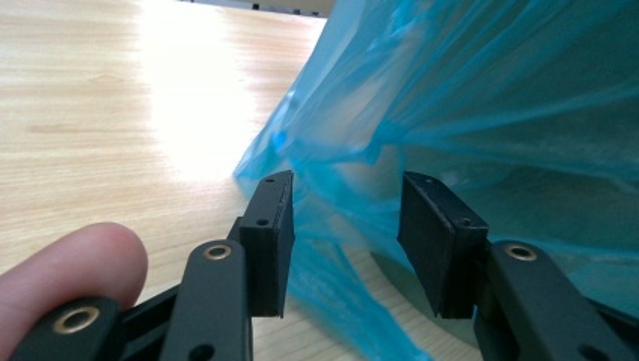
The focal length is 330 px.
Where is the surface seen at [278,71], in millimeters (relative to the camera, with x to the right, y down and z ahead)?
(-40, -106, 318)

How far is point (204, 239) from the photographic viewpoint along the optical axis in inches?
6.36

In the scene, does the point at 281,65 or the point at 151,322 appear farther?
the point at 281,65

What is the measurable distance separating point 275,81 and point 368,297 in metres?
0.214

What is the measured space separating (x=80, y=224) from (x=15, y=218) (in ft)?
0.084

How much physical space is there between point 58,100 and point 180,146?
0.086m

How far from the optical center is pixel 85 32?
0.278 meters

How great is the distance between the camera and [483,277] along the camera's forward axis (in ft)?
0.235

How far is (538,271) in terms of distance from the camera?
2.44 inches

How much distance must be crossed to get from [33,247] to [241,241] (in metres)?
0.122

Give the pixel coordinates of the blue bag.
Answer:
(490, 113)

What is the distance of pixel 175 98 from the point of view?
0.242 metres

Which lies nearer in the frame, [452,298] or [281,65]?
[452,298]

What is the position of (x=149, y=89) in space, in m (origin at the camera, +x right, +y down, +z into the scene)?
(-0.126, -0.068, 0.243)

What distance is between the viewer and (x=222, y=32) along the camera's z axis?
1.155 feet

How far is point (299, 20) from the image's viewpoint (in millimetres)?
447

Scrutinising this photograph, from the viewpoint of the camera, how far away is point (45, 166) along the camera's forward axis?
0.555 feet

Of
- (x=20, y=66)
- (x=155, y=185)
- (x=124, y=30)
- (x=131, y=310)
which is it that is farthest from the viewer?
(x=124, y=30)
